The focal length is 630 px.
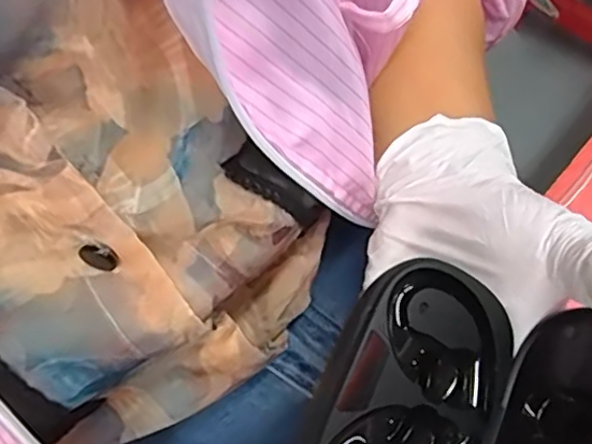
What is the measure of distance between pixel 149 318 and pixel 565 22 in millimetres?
1316

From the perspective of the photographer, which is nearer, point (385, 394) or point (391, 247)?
point (385, 394)

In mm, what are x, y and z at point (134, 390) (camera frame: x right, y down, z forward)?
(-64, 71, 280)

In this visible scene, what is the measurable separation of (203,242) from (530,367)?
0.12 meters

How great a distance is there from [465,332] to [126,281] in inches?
4.25

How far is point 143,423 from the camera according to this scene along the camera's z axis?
291 mm

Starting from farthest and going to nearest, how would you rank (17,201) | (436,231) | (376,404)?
(436,231) > (17,201) > (376,404)

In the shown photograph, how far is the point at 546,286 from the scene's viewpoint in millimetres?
198

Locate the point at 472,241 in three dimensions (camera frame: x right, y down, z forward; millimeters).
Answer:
(62, 7, 215)

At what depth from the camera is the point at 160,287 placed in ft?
0.70

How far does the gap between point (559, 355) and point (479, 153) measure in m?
0.10

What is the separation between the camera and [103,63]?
0.18 meters

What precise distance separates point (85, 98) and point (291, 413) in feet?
0.72

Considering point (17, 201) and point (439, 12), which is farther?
point (439, 12)

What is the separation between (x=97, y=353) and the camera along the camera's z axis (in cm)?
21.5

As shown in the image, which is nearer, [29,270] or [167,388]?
[29,270]

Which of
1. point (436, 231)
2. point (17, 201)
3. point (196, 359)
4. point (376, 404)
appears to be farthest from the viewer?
point (196, 359)

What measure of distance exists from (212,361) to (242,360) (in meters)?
0.01

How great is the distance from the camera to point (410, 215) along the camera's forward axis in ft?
0.79

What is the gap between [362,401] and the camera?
176 mm

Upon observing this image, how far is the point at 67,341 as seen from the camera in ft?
0.70

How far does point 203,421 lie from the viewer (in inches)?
13.61

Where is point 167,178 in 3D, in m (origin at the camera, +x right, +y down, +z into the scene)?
(-0.037, -0.012, 0.207)
